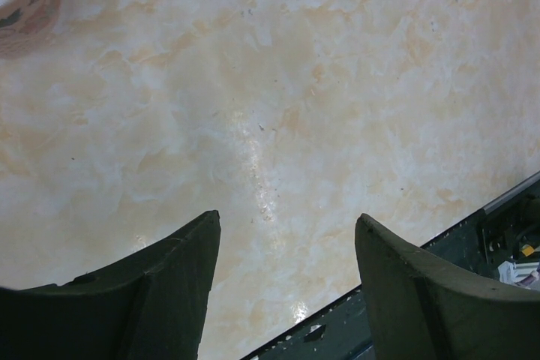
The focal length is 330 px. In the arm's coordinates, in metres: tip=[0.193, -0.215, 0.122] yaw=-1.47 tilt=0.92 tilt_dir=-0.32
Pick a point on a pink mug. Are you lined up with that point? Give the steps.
Pink mug: pixel (6, 25)
Where the gripper would land if lowered straight down: (215, 198)
Gap right in the picture ≈ -0.103 m
Gap up in the picture ≈ 0.077 m
Picture right, in the arm's axes = (cos(yaw), sin(yaw)) = (cos(-1.47), sin(-1.47)) = (0.101, -0.995)
Picture up, in the arm's axes = (-sin(yaw), cos(yaw)) = (0.995, 0.101)
Move = gap right · picture right + gap up · picture up = -0.103 · (0.101, -0.995) + 0.077 · (0.995, 0.101) = (0.066, 0.110) m
Goal = tip + move = (0.193, -0.215) + (0.066, 0.110) = (0.259, -0.105) m
Distance to move = √(0.066² + 0.110²) = 0.128 m
Lined up (within 0.02 m)? 0.128 ≥ 0.02, so no
